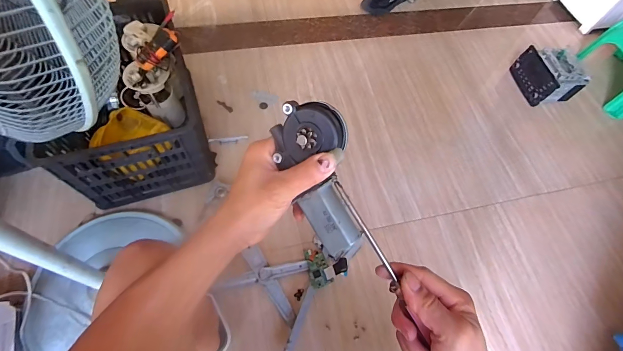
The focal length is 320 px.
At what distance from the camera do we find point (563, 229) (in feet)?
3.031

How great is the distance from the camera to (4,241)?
0.480 meters

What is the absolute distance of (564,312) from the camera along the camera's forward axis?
0.829m

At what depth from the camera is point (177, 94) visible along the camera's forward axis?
3.069ft

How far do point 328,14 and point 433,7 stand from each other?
1.487 ft

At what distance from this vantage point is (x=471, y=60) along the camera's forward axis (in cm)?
123.9

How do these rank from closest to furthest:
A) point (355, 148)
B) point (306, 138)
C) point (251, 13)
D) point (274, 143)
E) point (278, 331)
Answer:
point (306, 138), point (274, 143), point (278, 331), point (355, 148), point (251, 13)

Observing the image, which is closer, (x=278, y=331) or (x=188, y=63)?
(x=278, y=331)

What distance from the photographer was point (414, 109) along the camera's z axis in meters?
1.116

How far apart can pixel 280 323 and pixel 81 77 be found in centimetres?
71.6

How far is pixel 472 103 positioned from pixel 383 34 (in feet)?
1.514

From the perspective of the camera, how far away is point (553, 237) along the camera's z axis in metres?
0.915

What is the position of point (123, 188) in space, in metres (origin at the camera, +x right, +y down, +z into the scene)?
(-0.489, 0.035, 0.851)

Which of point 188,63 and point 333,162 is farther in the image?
point 188,63

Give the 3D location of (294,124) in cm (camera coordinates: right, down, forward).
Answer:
(-1.5, -4.8, 30.0)

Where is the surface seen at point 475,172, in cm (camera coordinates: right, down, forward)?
(51.9, -0.8, 101.0)

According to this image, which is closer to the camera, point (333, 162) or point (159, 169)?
point (333, 162)

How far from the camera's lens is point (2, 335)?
0.648 metres

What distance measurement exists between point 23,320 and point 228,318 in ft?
1.449

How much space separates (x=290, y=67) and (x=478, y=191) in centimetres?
76.1

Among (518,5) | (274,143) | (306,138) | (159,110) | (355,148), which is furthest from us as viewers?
(518,5)

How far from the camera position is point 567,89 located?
1043 millimetres

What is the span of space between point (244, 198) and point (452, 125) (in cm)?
96.3
